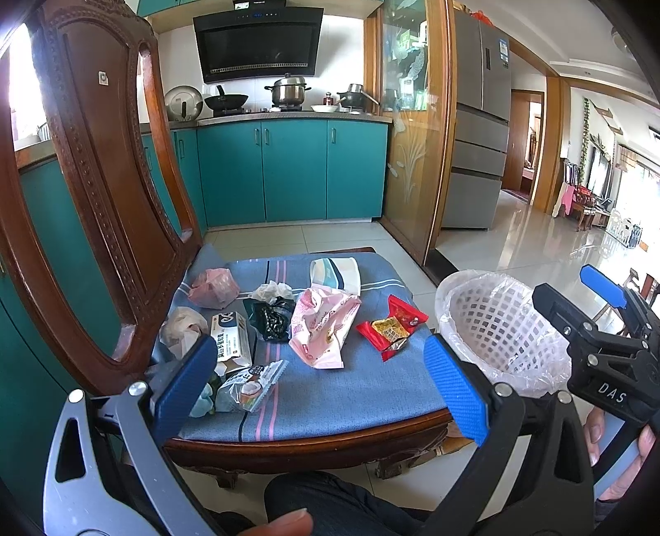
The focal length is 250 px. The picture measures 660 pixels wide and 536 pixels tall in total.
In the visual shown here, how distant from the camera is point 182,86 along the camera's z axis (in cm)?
130.2

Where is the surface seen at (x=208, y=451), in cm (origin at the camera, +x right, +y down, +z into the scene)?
(-13.0, 21.8, 21.7)

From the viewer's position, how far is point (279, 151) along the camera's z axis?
1509 millimetres

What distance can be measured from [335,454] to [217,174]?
1.66m

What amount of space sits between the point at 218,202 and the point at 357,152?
1009 millimetres

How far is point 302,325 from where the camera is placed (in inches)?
12.42

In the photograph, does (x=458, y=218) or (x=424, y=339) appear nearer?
(x=424, y=339)

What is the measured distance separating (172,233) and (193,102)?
1.62 meters

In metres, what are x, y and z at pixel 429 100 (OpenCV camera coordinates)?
(0.590, -0.876, 1.046)

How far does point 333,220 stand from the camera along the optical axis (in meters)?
1.84

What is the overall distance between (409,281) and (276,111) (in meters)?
1.33

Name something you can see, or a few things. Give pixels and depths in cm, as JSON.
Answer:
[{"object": "fridge", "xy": [479, 124], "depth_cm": 137.7}, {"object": "white lined basket", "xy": [501, 326], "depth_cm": 43.2}, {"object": "pink plastic bag", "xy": [324, 326], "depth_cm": 34.0}, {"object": "white box", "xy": [230, 339], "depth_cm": 30.4}, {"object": "crumpled pink bag", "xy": [215, 287], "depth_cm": 40.9}, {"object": "black wrapper", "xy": [270, 318], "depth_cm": 34.5}]

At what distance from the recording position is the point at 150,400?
2.37 inches

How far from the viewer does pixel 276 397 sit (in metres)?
0.28

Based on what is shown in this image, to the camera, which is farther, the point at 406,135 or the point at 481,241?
the point at 481,241

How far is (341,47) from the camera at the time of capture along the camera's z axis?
61.60 inches

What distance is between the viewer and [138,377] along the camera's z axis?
8.59 inches
